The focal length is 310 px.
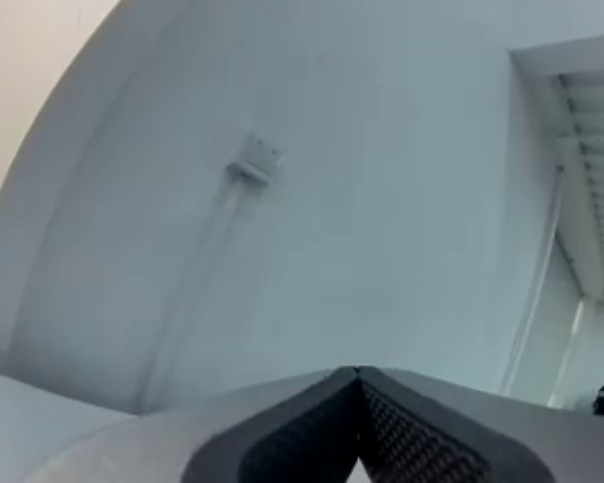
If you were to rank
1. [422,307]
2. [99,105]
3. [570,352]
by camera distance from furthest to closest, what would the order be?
[570,352]
[422,307]
[99,105]

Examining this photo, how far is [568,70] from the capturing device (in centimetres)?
95.5

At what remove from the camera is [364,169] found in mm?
752

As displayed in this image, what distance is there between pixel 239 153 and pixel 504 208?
119.6 cm

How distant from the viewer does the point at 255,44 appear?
560 millimetres

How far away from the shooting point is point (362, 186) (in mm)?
754

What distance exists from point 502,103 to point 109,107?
4.552ft

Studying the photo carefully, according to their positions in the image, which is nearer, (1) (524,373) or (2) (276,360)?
(2) (276,360)

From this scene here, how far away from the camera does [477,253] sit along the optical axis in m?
1.11

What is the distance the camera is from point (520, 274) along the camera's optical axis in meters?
1.42

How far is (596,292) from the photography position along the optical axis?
10.631 feet

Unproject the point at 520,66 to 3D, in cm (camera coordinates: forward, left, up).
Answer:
(109.8, -100.8, 82.5)

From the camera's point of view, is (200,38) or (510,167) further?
(510,167)

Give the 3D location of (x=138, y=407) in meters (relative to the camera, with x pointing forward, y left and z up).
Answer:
(0.546, 0.320, -0.319)

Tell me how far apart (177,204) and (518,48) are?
149.9cm

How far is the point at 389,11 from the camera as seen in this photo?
71.3 centimetres

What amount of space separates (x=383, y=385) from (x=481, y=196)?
120.3 cm

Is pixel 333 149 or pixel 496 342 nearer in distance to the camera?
pixel 333 149

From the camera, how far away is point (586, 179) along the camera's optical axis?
5.741 ft

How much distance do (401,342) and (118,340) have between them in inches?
30.04

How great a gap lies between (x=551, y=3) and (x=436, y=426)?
71.58 inches

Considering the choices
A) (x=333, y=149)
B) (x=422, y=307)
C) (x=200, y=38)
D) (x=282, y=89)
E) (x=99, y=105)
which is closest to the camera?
(x=99, y=105)

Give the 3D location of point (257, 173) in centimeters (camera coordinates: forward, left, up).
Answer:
(60.2, 8.8, 13.2)
